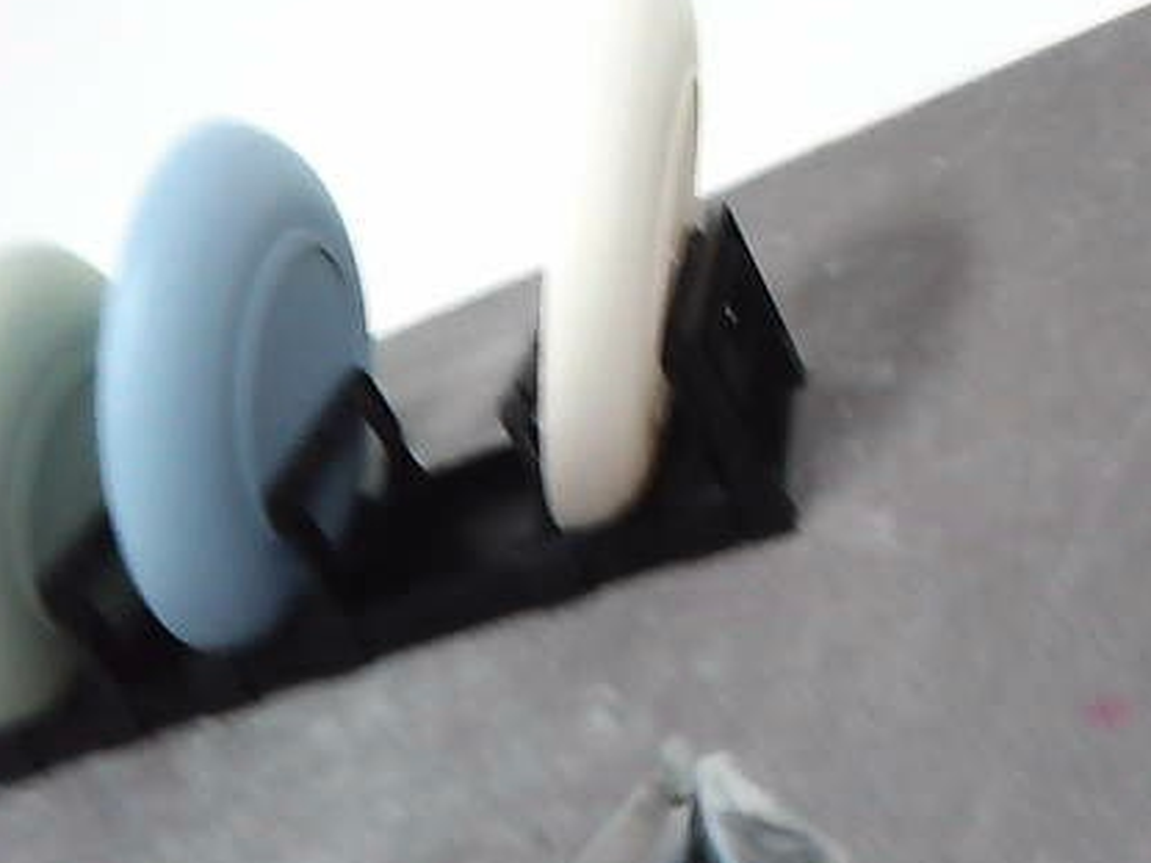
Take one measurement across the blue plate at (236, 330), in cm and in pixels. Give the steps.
Real size ≈ 17.5 cm
Edges: (155, 612), (290, 150)
Size in pixels = √((290 - 155)² + (612 - 150)²) = 481 px
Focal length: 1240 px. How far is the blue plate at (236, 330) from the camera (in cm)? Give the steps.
Distance = focal length × real size / size in pixels = 1240 × 17.5 / 481 = 45.1 cm
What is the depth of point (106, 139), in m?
0.783
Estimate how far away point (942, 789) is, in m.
0.303
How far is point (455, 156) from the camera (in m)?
0.772
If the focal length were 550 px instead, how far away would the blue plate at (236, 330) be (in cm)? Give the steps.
Distance = focal length × real size / size in pixels = 550 × 17.5 / 481 = 20.0 cm
